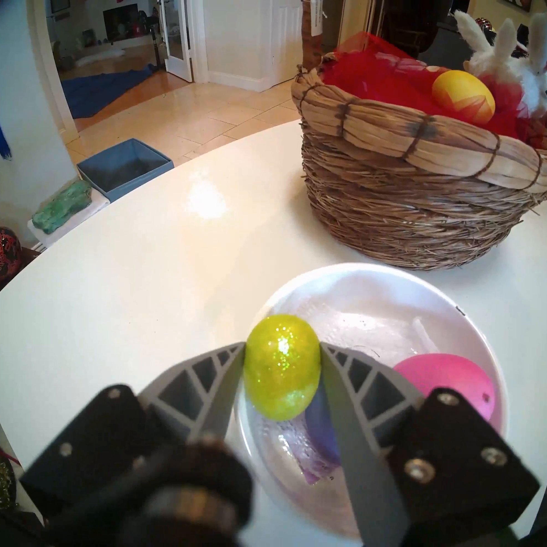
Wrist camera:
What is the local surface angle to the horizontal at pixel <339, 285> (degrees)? 77 deg
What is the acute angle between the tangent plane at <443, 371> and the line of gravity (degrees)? 61 deg
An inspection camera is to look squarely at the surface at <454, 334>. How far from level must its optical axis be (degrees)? 24 deg
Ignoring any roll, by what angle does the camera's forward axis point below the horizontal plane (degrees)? 52 deg
